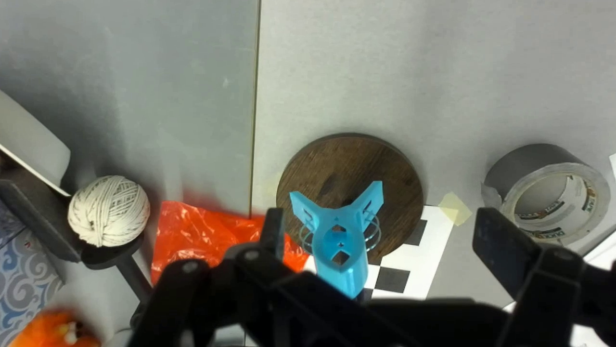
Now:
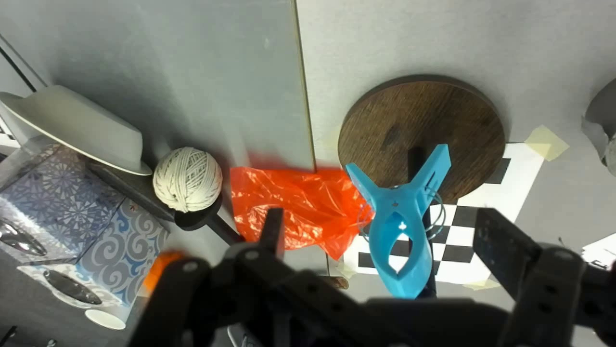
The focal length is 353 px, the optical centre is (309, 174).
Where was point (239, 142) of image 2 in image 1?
[176, 178]
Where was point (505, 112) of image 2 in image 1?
[423, 175]
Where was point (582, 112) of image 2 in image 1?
[481, 180]
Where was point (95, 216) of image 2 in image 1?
out of view
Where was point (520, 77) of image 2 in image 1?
[435, 146]
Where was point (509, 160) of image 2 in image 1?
[425, 222]
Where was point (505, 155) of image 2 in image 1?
[422, 217]
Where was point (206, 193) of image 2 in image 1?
[129, 225]
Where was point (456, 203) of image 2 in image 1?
[380, 263]
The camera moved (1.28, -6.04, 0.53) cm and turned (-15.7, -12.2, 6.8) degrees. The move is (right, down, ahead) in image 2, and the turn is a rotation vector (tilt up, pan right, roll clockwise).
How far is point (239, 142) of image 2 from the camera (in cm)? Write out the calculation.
Match in image 1: (176, 178)
Lens distortion: small
Without the rotation = (176, 178) rotated by (15.7, 12.2, -6.8) degrees = (250, 93)
Shift in y = 93 − 142 = -49 px
Pixels from centre = 93 − 174 = -81 px
Depth = (focal length × move down − pixels from centre × move ahead) / shift = (353 × (-6.04) − (-81) × 0.53) / (-49) = (-2132.12 − (-42.93)) / (-49) = -2089.19 / (-49) = 42.6 cm
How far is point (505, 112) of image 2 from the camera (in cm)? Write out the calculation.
Match in image 1: (423, 175)
Lens distortion: small
Without the rotation = (423, 175) rotated by (15.7, 12.2, -6.8) degrees = (515, 50)
Shift in y = 50 − 112 = -62 px
Pixels from centre = 50 − 174 = -124 px
Depth = (focal length × move down − pixels from centre × move ahead) / shift = (353 × (-6.04) − (-124) × 0.53) / (-62) = (-2132.12 − (-65.72)) / (-62) = -2066.4 / (-62) = 33.3 cm
